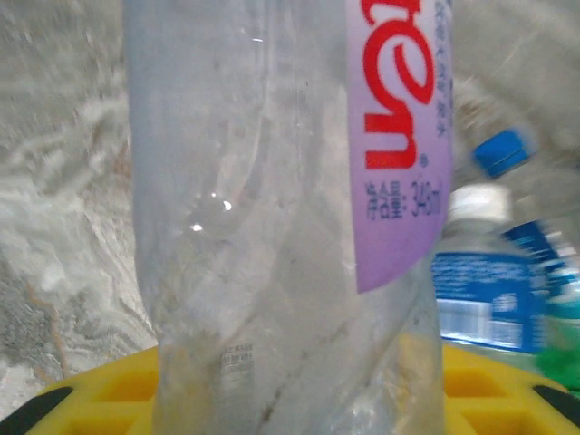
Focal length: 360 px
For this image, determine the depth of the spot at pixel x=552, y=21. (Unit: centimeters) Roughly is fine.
30 cm
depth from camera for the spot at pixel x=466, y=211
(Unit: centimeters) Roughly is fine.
20 cm
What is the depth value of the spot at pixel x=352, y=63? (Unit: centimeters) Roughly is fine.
7 cm
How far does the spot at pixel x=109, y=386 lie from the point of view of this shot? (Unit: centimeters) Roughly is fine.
7 cm
